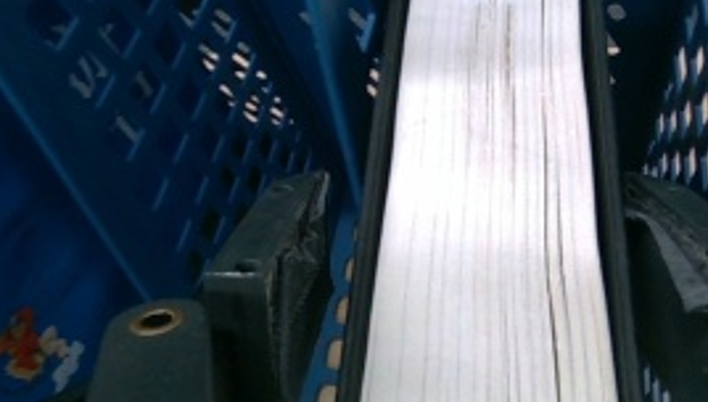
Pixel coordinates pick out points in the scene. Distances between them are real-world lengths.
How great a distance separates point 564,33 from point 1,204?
6.39 inches

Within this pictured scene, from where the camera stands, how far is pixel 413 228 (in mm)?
84

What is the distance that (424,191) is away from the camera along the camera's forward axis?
0.092 metres

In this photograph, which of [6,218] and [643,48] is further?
[643,48]

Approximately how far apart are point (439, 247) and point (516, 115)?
23 mm

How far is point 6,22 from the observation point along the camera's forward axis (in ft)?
0.457

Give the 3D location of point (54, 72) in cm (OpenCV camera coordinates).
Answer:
(-7.5, -3.3, 15.3)

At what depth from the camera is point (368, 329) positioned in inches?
2.90

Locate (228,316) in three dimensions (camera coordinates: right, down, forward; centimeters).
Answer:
(-1.5, 1.4, 7.2)

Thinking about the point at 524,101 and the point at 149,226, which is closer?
the point at 524,101

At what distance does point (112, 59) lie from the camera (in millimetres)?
170

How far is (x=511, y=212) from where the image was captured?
0.077 metres

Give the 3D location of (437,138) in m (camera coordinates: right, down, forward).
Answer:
(0.014, -0.010, 0.095)

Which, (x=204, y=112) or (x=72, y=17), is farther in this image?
(x=204, y=112)

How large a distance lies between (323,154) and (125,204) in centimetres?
14.8

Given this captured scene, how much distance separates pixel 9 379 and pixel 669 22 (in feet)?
0.799

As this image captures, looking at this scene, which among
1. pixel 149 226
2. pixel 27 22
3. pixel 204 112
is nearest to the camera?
pixel 27 22

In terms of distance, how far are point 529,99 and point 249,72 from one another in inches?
6.87

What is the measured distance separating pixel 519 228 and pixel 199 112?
158 millimetres

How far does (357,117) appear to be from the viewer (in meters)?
0.103

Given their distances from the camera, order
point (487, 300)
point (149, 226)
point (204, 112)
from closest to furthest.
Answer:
point (487, 300) < point (149, 226) < point (204, 112)

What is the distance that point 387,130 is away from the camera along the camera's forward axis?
0.323 feet

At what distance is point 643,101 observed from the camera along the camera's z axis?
22.2 centimetres
